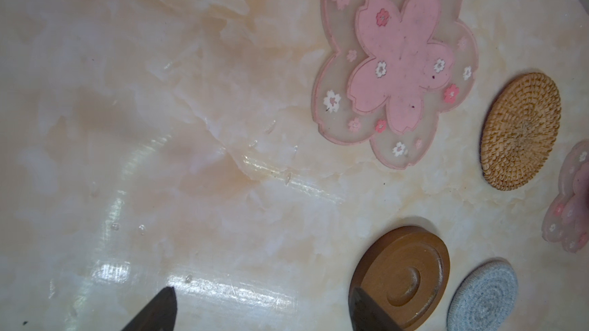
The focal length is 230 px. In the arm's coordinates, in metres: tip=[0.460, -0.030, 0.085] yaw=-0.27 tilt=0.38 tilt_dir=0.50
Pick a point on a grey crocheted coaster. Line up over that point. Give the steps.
Grey crocheted coaster: pixel (482, 303)
Spot straight below the gripper: (231, 222)
Gap right in the image ≈ 0.291 m
Gap up in the image ≈ -0.128 m
Image right, in the arm's axes = (cos(yaw), sin(yaw)) = (cos(-0.27), sin(-0.27)) = (0.964, -0.267)
Image up, in the arm's axes = (-sin(yaw), cos(yaw)) = (0.267, 0.964)
Move = gap right × image right + gap up × image up = 0.291 × (0.964, -0.267) + (-0.128) × (0.267, 0.964) = (0.246, -0.201) m
New position = tip + move = (0.460, -0.030) + (0.246, -0.201) = (0.706, -0.231) m
Distance to move = √(0.246² + (-0.201)²) = 0.318 m
Lined up to begin with (within 0.02 m)? 0.318 ≥ 0.02, so no
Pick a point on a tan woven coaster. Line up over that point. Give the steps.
Tan woven coaster: pixel (521, 126)
Spot straight below the gripper: (231, 222)
Gap right in the image ≈ 0.285 m
Gap up in the image ≈ 0.062 m
Image right, in the arm's axes = (cos(yaw), sin(yaw)) = (cos(-0.27), sin(-0.27)) = (0.964, -0.267)
Image up, in the arm's axes = (-sin(yaw), cos(yaw)) = (0.267, 0.964)
Move = gap right × image right + gap up × image up = 0.285 × (0.964, -0.267) + 0.062 × (0.267, 0.964) = (0.291, -0.016) m
New position = tip + move = (0.460, -0.030) + (0.291, -0.016) = (0.751, -0.046) m
Distance to move = √(0.291² + (-0.016)²) = 0.291 m
Lined up to begin with (within 0.02 m)? 0.291 ≥ 0.02, so no
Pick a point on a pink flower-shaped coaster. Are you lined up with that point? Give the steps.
Pink flower-shaped coaster: pixel (397, 74)
Spot straight below the gripper: (231, 222)
Gap right in the image ≈ 0.130 m
Gap up in the image ≈ 0.100 m
Image right, in the arm's axes = (cos(yaw), sin(yaw)) = (cos(-0.27), sin(-0.27)) = (0.964, -0.267)
Image up, in the arm's axes = (-sin(yaw), cos(yaw)) = (0.267, 0.964)
Move = gap right × image right + gap up × image up = 0.130 × (0.964, -0.267) + 0.100 × (0.267, 0.964) = (0.152, 0.062) m
New position = tip + move = (0.460, -0.030) + (0.152, 0.062) = (0.612, 0.032) m
Distance to move = √(0.152² + 0.062²) = 0.164 m
Lined up (within 0.02 m)? 0.164 ≥ 0.02, so no
